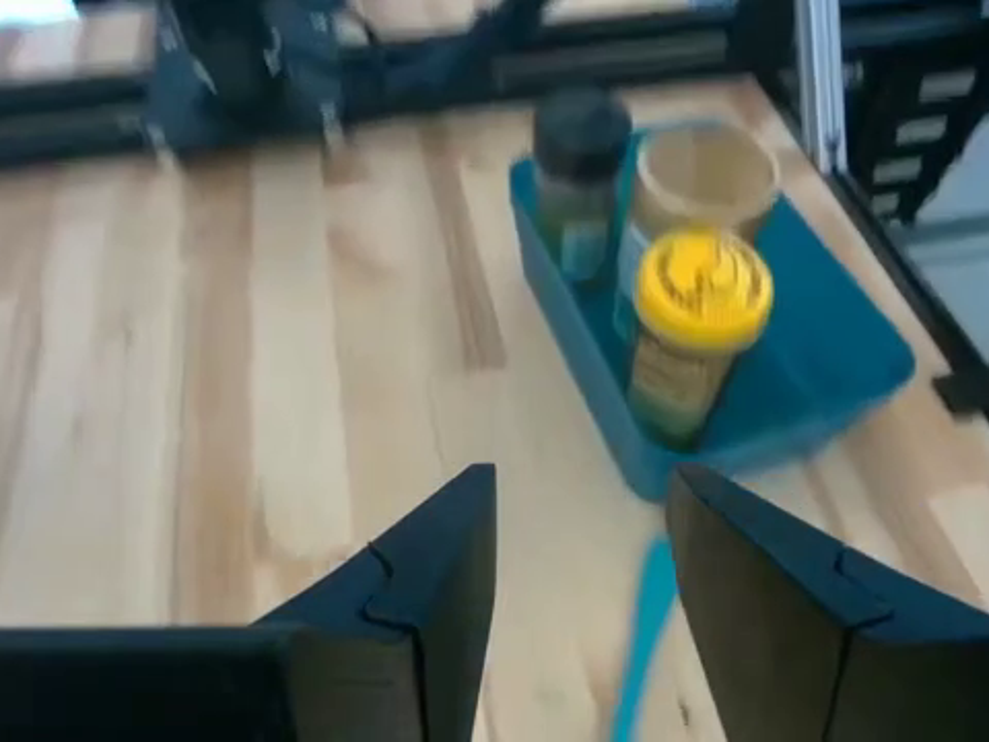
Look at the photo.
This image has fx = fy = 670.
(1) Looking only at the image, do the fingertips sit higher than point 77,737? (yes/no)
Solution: yes
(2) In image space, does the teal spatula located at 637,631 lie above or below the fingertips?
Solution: below
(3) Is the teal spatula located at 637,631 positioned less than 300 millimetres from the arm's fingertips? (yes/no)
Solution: yes
